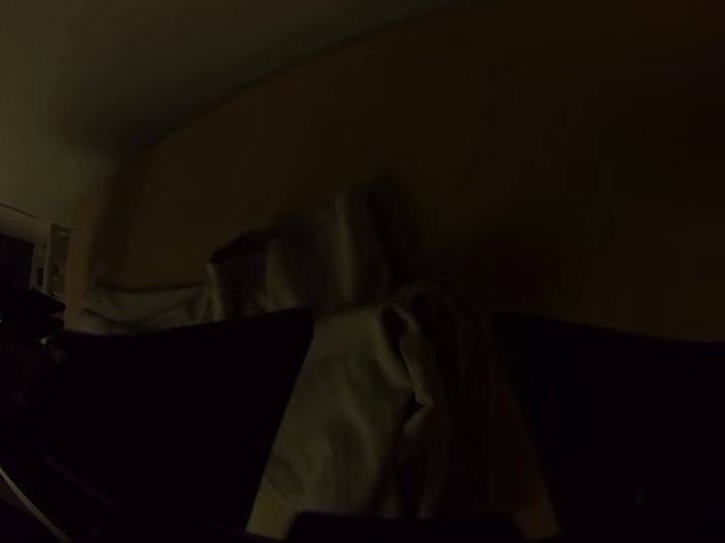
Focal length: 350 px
Depth-wise, which is further back, the point at (382, 377) or the point at (375, 56)?
=> the point at (375, 56)
What's the range from the camera to the point at (658, 208) (centimetres)?
=> 14.7 centimeters
Order the point at (328, 469) and the point at (336, 74) by distance to the camera: which is closest?
=> the point at (328, 469)
Quick one: the point at (666, 19) nearer the lens than the point at (221, 178)? Reply YES or NO.
=> YES
What's the 3D distance the point at (336, 74) to the point at (658, 208) (centimetres)?
=> 27.5 centimeters
